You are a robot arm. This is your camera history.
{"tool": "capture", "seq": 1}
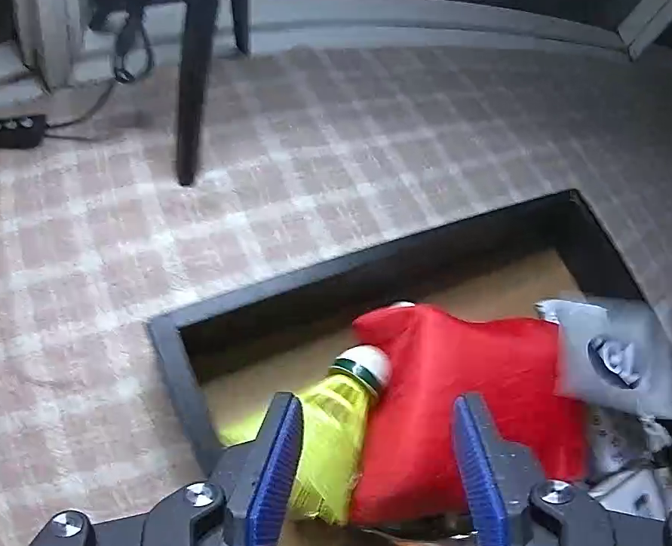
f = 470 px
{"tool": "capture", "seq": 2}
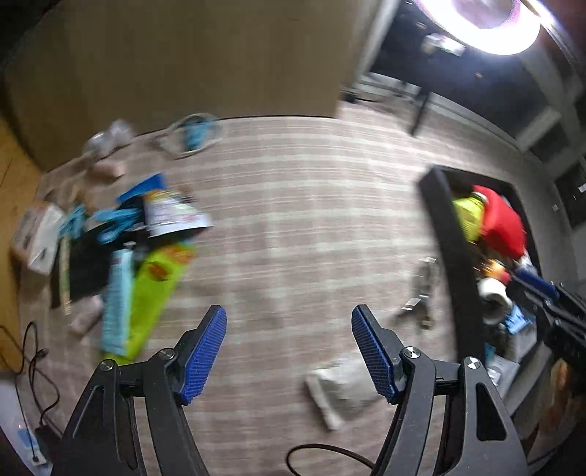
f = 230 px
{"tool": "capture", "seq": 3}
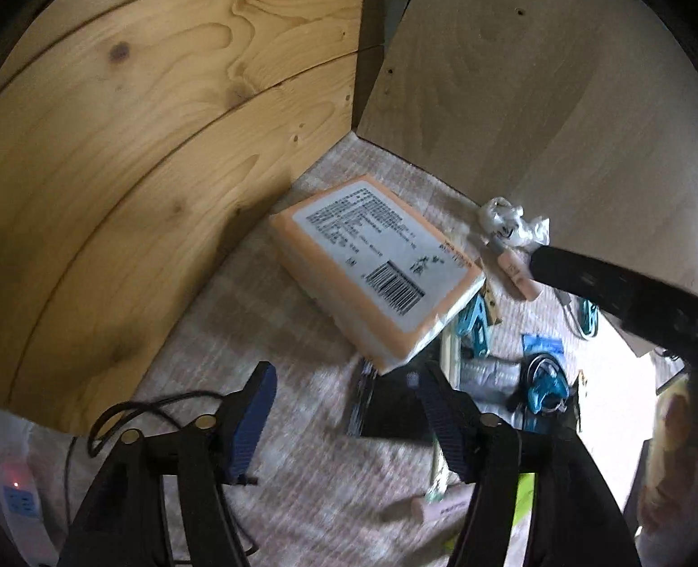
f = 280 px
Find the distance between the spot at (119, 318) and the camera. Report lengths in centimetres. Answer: Approximately 10.9 centimeters.
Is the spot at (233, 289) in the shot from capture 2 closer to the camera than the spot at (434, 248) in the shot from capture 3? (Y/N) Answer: N.
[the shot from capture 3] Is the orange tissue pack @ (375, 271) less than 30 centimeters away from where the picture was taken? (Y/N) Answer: Y.
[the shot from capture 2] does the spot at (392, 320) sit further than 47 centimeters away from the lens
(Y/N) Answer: N.
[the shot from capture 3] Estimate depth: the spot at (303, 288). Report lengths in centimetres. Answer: Approximately 18.3 centimeters.
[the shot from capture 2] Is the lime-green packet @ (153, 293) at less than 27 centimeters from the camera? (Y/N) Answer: Y.
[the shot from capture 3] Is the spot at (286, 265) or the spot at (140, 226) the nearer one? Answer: The spot at (140, 226).
